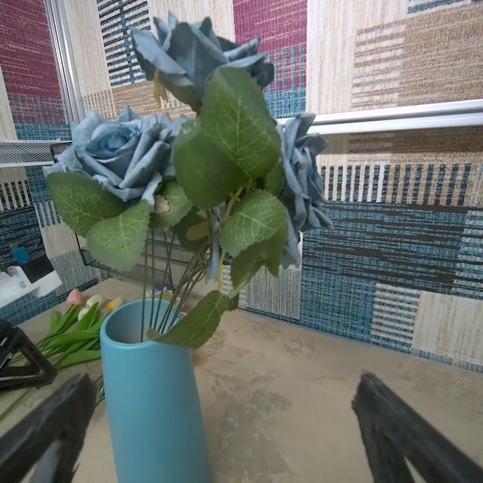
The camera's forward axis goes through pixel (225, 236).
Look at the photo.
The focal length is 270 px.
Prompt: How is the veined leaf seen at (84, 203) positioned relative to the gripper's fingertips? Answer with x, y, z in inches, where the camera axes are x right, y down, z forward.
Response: [-3.1, -2.7, 2.5]

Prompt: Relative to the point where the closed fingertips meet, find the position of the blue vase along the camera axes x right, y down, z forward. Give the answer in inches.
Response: [-2.3, 2.8, 5.1]

